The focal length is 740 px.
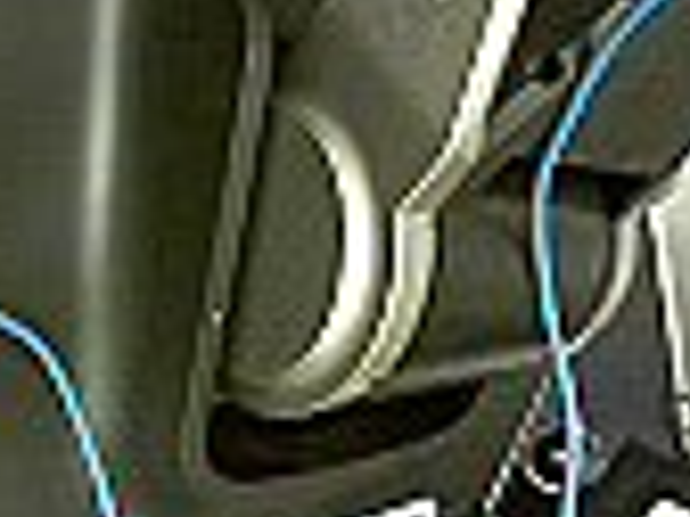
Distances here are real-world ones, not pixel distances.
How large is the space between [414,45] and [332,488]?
20.4 centimetres

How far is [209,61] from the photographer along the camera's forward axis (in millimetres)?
243

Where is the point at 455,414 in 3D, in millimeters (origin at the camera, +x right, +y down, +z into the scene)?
(59, 85, 406)

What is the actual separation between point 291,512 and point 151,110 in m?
0.208

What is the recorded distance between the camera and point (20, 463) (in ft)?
0.797

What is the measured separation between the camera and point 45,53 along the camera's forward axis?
23.0 centimetres

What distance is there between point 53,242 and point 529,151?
0.156 m

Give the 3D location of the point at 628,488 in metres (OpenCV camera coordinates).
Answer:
(0.443, 0.366, 1.213)

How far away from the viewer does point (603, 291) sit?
1.086 ft

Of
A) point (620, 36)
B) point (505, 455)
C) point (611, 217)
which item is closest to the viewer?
point (620, 36)

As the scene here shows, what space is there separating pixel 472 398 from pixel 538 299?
0.129 metres

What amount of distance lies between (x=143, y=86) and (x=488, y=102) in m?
0.113

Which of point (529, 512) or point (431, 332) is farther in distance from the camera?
point (529, 512)

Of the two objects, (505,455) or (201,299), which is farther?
(505,455)

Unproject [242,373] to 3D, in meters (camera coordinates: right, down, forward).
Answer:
(-0.037, 0.042, 0.264)

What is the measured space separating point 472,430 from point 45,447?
28.7 cm

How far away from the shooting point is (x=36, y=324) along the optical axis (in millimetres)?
240

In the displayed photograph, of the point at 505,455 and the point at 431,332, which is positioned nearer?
the point at 431,332

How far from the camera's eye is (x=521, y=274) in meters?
0.281

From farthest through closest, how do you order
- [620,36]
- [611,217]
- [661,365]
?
[661,365], [611,217], [620,36]

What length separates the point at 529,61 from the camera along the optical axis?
214 millimetres

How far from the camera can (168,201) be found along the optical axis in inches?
9.94

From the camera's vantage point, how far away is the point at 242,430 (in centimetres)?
33.2
